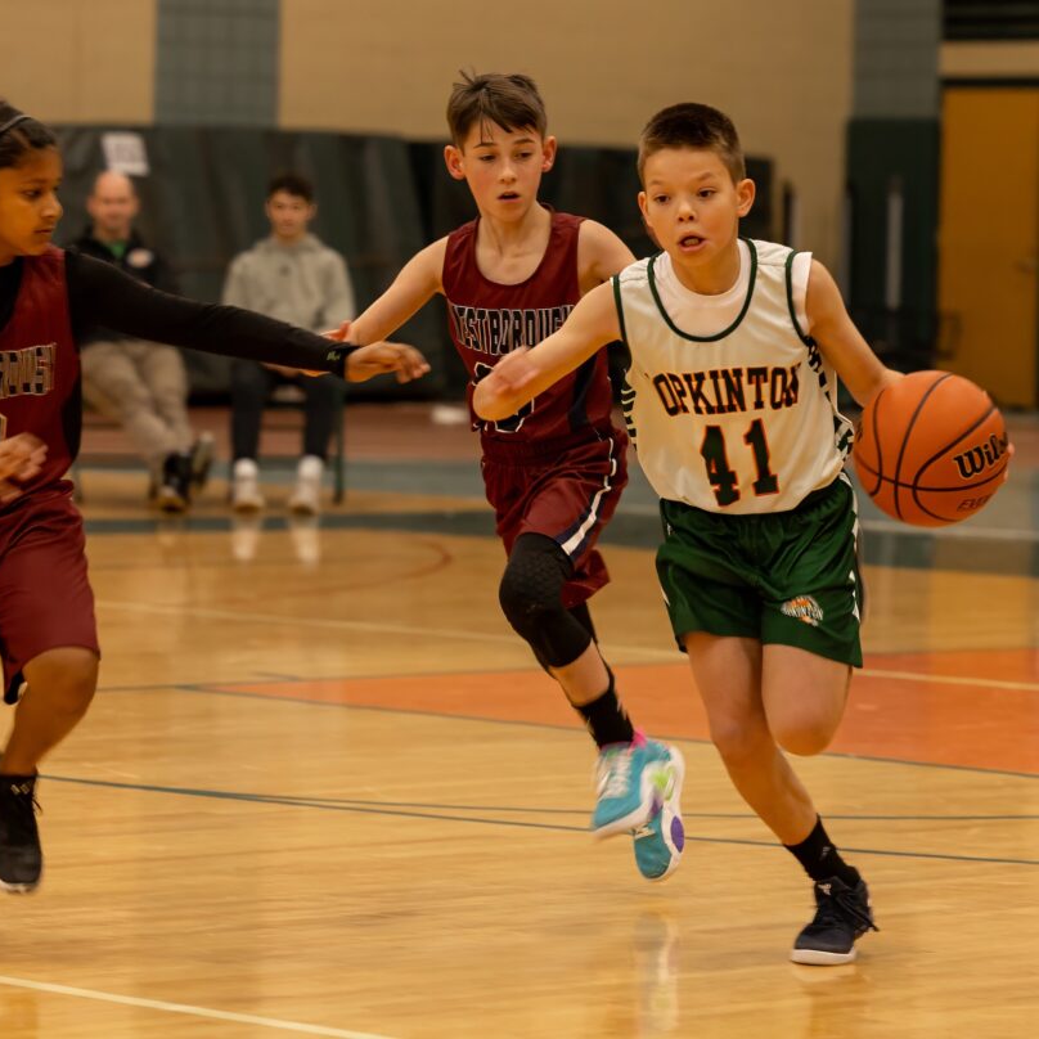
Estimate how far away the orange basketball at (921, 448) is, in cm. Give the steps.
Opposite edges: (852, 450), (1010, 450)
Actual size ≈ 27.4 cm
Size in the image = 1010 - 852 = 158 px
Focal length ≈ 4240 px
Depth = focal length × actual size / size in the image = 4240 × 27.4 / 158 = 735.3 cm
